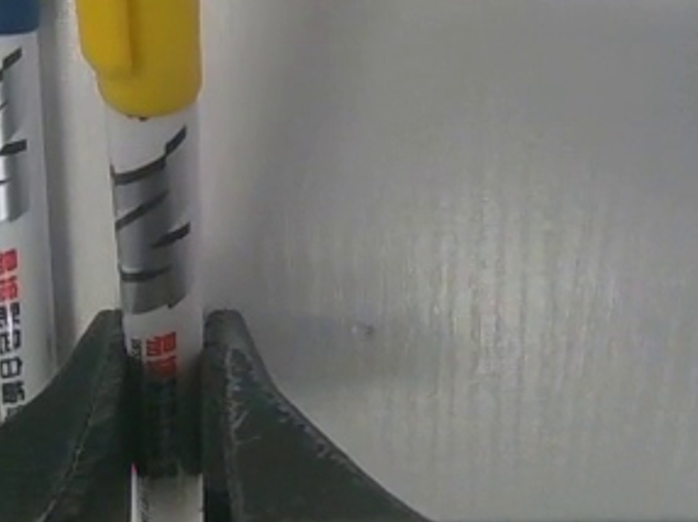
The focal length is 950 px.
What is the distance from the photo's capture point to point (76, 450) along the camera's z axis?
0.299 ft

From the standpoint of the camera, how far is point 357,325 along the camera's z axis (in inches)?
5.95

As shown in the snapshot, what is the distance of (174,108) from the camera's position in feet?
0.322

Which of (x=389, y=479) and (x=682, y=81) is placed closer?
(x=682, y=81)

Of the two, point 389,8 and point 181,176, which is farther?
point 389,8

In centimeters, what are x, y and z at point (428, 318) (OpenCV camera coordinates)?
(1.2, 0.9, 15.1)

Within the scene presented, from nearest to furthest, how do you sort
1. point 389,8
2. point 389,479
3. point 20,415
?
point 20,415
point 389,8
point 389,479

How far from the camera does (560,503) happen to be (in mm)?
164

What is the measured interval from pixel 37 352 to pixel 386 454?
0.192 ft

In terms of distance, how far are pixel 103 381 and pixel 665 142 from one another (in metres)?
0.086

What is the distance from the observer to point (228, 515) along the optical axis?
0.077m

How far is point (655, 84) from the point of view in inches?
5.43

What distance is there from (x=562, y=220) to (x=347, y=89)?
0.123ft

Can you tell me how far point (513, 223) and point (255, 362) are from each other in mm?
47

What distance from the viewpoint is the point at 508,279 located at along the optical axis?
0.149 metres

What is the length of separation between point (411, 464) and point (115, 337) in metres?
0.060

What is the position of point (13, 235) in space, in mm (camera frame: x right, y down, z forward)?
(-49, -4, 135)

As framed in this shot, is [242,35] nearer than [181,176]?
No

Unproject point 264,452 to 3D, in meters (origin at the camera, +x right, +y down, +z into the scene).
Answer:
(-0.008, 0.018, 0.092)

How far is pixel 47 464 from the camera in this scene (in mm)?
87

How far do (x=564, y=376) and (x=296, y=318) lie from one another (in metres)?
0.043

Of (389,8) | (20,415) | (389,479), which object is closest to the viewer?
(20,415)

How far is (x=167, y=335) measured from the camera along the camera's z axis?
0.385ft
